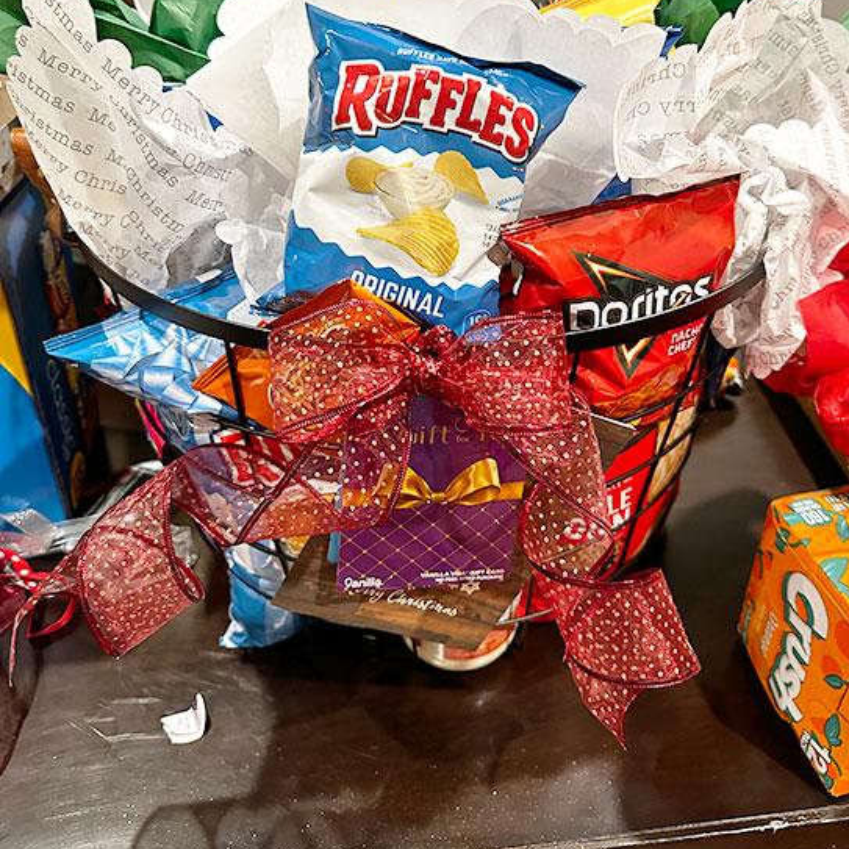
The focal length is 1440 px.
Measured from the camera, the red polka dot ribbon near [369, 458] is 31.7 inches away.
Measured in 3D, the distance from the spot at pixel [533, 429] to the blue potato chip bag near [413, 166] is 6.3 inches.
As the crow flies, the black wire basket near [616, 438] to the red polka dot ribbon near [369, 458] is 6.2 inches.
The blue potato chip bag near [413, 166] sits 31.8 inches from the camera.
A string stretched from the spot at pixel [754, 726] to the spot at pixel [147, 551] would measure 16.3 inches.
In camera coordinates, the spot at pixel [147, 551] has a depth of 34.6 inches.
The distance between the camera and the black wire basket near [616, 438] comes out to 34.2 inches.
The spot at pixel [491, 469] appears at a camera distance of 33.6 inches.
